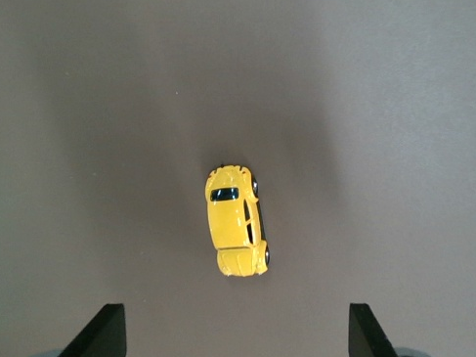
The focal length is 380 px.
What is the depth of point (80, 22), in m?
0.353
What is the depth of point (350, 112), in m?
0.322
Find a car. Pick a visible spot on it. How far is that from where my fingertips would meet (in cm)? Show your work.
Where the fingertips would meet: pixel (238, 310), depth ≈ 16.4 cm
Car: pixel (236, 221), depth ≈ 32.8 cm
Ahead = object depth - fingertip depth = 32.8 - 16.4 = 16.4 cm
Right of the fingertips ≈ -1.2 cm
Down from the fingertips ≈ -1.6 cm
Straight-line distance = √(ahead² + right² + down²) = √(16.4² + (-1.2)² + (-1.6)²) = 16.5 cm
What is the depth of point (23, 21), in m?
0.364
